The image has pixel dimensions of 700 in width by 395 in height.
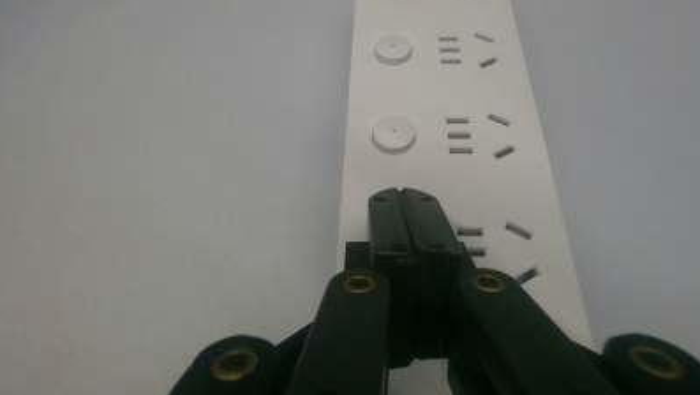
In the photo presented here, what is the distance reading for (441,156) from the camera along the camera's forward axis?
12.8 centimetres

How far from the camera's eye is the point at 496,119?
0.448ft

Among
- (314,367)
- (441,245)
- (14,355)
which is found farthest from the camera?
(14,355)

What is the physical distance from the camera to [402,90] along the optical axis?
145 mm

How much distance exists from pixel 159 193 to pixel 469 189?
0.13 m

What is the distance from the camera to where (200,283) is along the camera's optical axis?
0.14 meters

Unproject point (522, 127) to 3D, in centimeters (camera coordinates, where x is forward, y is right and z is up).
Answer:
(13.2, 6.0, 2.4)

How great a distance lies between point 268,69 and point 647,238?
0.599 ft

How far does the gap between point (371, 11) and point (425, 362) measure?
0.15 metres

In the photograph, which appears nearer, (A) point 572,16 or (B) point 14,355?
(B) point 14,355

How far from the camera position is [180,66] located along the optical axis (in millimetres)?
201

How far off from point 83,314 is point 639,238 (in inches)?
8.14

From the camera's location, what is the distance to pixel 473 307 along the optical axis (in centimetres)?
6.4

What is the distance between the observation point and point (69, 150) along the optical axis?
176 mm

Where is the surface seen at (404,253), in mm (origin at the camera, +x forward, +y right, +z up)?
(75, 11, -11)

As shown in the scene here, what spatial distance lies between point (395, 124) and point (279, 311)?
0.255 feet

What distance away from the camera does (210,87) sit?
19.2 centimetres

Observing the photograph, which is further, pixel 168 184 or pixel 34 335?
pixel 168 184

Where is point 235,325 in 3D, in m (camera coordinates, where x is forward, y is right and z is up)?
(0.134, -0.040, -0.045)

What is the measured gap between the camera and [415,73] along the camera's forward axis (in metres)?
0.15

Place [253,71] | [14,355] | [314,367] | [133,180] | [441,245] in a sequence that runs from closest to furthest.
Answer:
[314,367] < [441,245] < [14,355] < [133,180] < [253,71]

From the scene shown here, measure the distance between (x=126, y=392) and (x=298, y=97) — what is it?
13.6 cm

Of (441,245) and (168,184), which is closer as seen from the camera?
(441,245)
